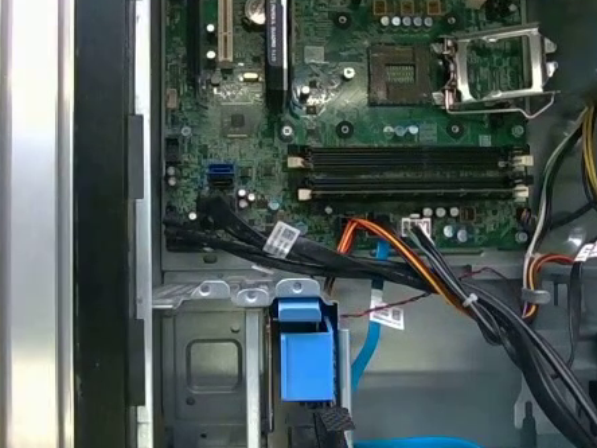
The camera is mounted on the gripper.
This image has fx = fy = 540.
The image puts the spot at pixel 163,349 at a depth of 35.4 cm.
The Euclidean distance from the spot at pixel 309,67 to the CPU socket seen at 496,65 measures 12.8 cm.
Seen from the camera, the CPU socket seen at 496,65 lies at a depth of 36.6 cm.
